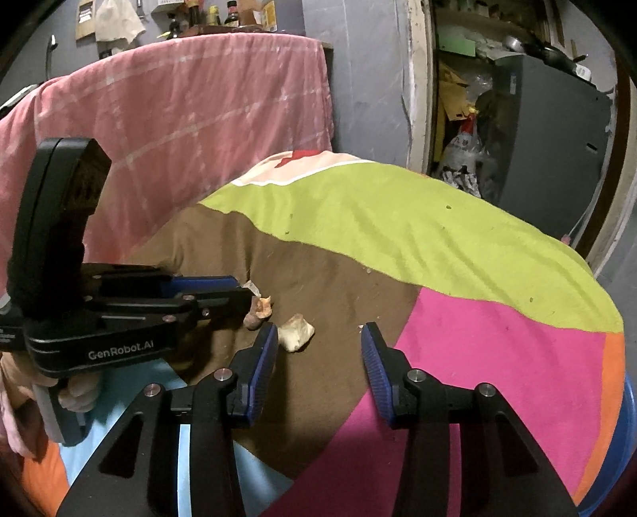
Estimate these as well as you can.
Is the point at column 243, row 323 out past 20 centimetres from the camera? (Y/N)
N
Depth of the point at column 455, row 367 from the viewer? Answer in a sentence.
I'd say 11.4 centimetres.
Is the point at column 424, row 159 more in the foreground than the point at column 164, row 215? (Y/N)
N
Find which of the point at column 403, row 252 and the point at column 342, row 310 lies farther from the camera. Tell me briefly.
The point at column 403, row 252, I'd say.
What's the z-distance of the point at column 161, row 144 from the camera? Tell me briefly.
Close to 23.9 centimetres.
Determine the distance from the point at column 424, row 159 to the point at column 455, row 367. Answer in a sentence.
My estimate is 63.9 centimetres.
